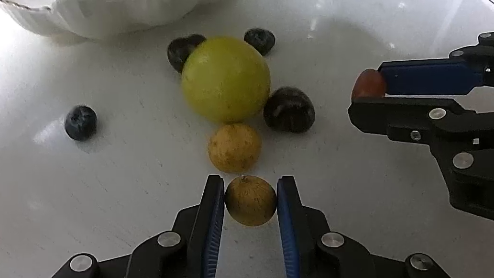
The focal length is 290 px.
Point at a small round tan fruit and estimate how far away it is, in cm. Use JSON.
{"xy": [250, 200], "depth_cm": 11.5}
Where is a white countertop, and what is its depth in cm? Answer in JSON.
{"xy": [373, 15], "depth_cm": 25.4}
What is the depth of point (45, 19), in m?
0.15
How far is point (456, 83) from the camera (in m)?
0.12
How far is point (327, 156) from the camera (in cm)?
16.5
